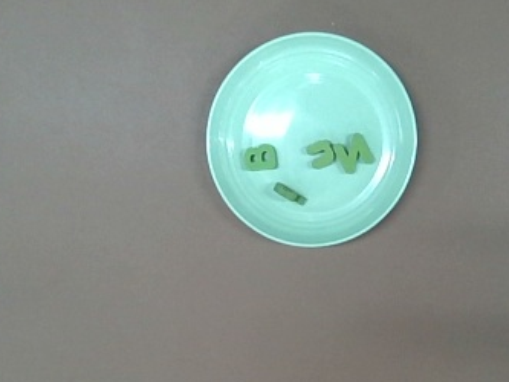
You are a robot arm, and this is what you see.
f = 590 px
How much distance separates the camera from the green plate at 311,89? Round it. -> ~57 cm
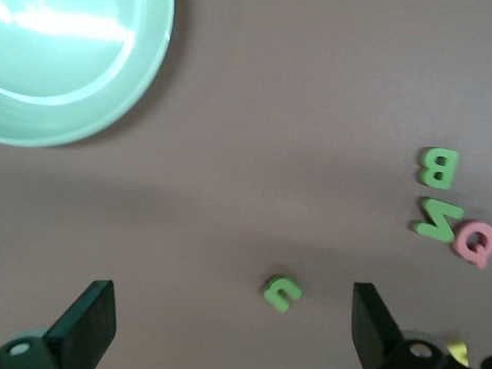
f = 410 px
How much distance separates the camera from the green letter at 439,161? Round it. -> ~32 cm
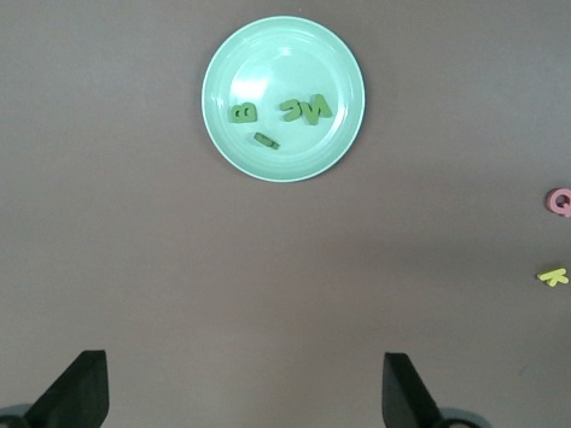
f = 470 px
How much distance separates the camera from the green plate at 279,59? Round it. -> ~58 cm
